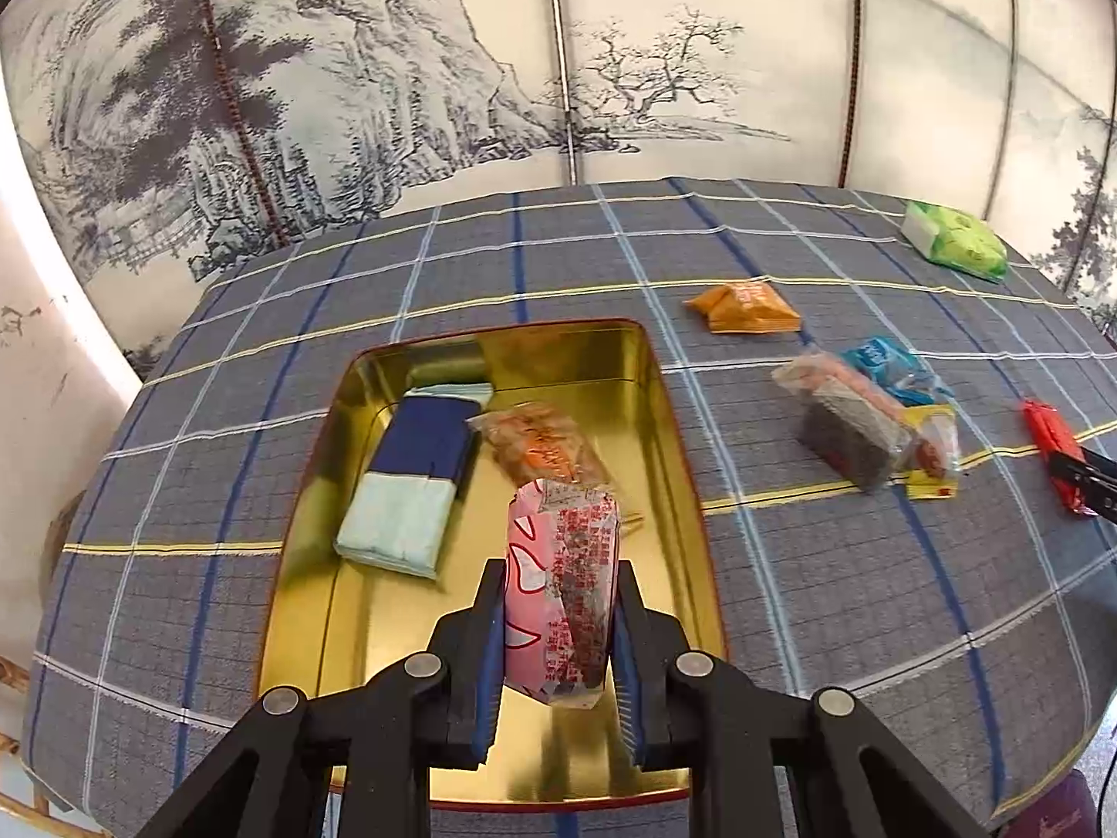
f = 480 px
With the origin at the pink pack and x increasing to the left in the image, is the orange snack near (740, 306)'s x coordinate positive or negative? negative
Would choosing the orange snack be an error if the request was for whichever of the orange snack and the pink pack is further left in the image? yes
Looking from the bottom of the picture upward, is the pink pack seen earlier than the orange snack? yes
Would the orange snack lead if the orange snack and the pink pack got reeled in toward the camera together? no
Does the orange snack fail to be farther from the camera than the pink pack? no
